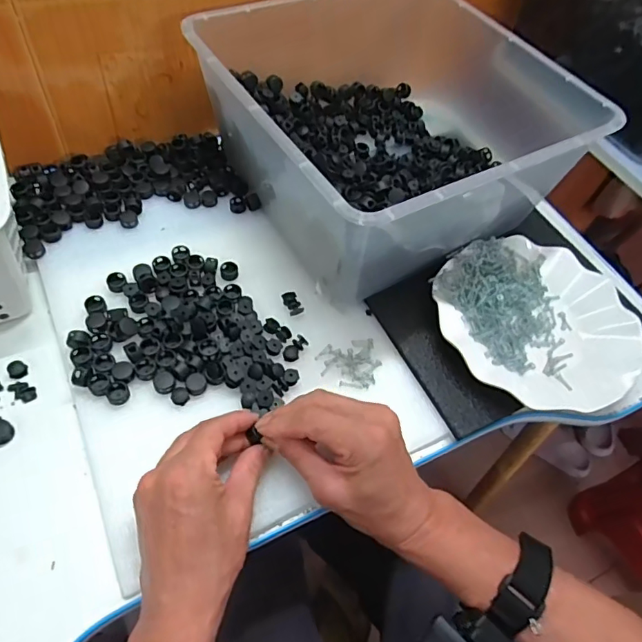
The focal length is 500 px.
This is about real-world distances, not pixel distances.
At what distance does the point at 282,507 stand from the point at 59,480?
16.5cm

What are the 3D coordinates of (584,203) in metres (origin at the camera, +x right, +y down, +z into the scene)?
(0.702, -0.314, 1.330)

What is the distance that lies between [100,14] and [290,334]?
0.347 m

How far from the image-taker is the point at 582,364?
44.8 cm

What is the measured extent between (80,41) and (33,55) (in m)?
0.044

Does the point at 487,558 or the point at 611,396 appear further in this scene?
the point at 611,396

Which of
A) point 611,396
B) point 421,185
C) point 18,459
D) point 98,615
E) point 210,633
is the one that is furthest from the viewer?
point 421,185

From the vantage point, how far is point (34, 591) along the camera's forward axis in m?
0.329

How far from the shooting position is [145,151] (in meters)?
0.543

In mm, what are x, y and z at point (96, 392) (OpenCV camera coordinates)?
(-177, 56, 394)

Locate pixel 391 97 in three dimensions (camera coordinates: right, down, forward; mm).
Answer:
(88, -281, 625)

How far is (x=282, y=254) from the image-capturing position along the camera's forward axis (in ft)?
1.603

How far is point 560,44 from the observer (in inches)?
23.42

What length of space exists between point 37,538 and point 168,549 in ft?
0.391

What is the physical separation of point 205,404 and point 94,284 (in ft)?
0.510

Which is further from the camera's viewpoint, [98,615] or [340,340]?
[340,340]

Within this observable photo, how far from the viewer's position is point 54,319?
1.426 feet

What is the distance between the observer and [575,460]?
113.0 cm

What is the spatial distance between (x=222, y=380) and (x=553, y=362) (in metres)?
0.293

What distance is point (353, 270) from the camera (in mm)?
417

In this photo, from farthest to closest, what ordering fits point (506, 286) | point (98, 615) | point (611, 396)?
point (506, 286), point (611, 396), point (98, 615)

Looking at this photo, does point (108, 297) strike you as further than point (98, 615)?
Yes

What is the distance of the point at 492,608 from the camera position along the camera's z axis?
32.5 cm
